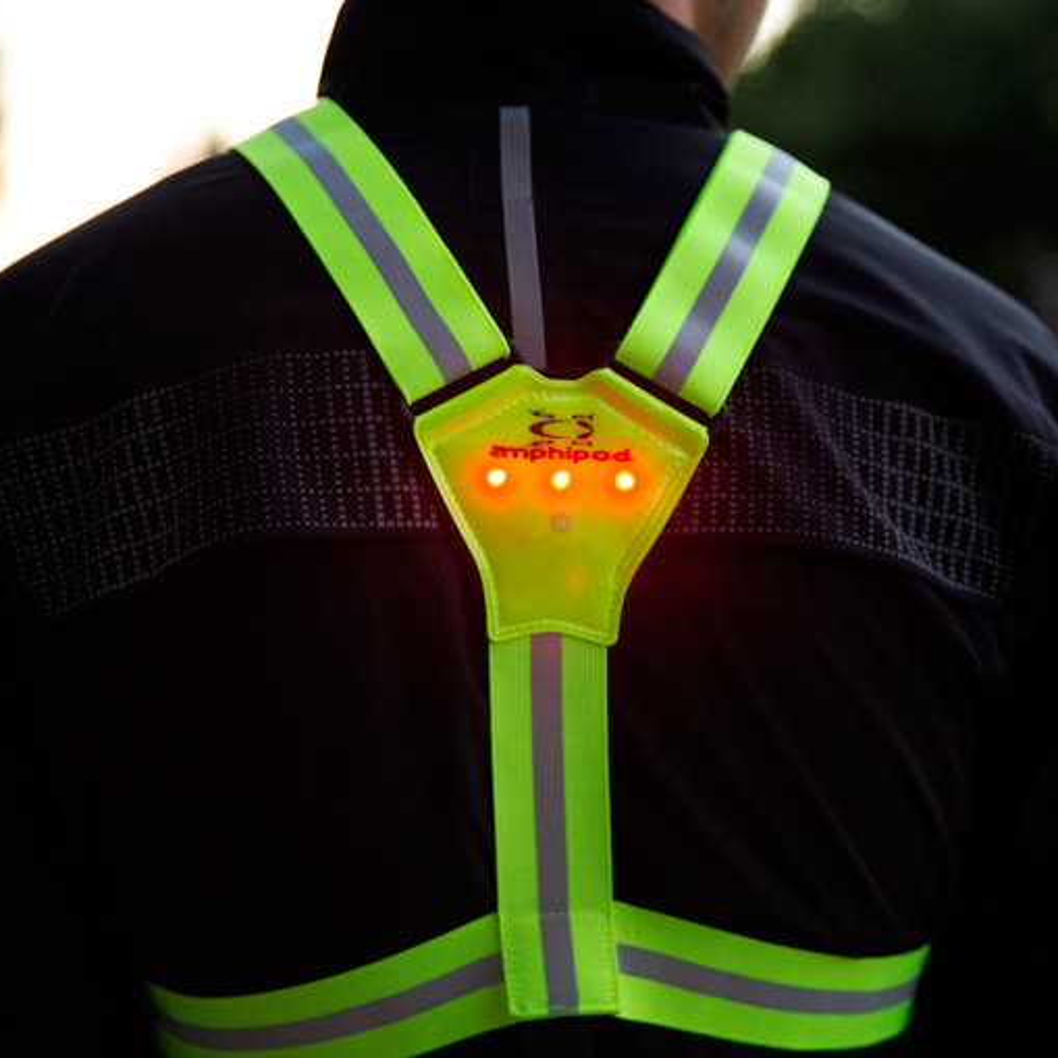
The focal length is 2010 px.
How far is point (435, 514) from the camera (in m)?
0.777
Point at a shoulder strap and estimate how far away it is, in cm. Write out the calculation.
Position in the image: (377, 248)
Endpoints: (285, 119), (466, 373)
Span in the image = √((466 − 285)² + (373 − 119)²) = 312 px
Actual span ≈ 12.0 cm
Distance = focal length × actual span ÷ span in the image = 2010 × 12.0 ÷ 312 = 77.3 cm
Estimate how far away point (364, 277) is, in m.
0.771
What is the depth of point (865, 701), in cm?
80.0
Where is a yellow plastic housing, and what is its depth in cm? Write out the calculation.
Position in the image: (560, 493)
Endpoints: (556, 630), (560, 381)
Span in the image = √((560 − 556)² + (630 − 381)²) = 249 px
Actual span ≈ 9.6 cm
Distance = focal length × actual span ÷ span in the image = 2010 × 9.6 ÷ 249 = 77.5 cm
